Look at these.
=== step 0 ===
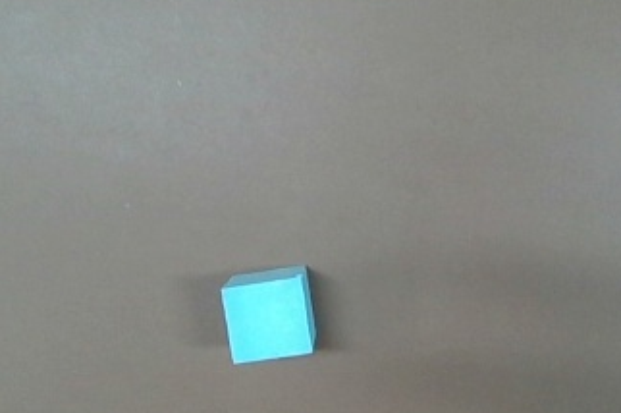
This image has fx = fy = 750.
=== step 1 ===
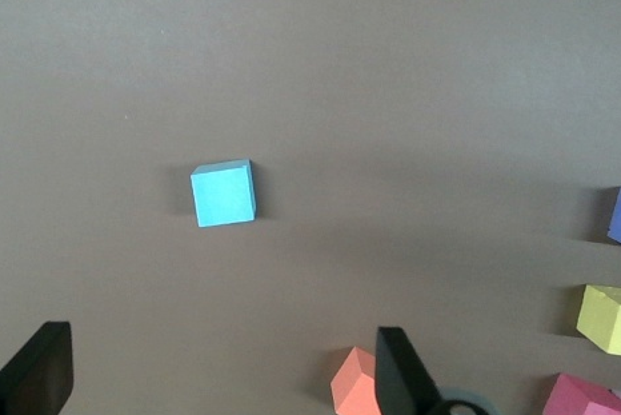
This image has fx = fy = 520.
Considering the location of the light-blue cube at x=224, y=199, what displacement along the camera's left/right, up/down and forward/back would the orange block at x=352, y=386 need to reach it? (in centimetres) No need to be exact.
left by 14 centimeters, up by 22 centimeters and back by 3 centimeters
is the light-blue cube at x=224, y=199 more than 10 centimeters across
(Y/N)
N
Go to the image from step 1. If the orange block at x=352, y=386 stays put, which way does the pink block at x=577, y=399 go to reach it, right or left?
left
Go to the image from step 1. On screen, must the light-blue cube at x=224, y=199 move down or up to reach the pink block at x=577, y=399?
down
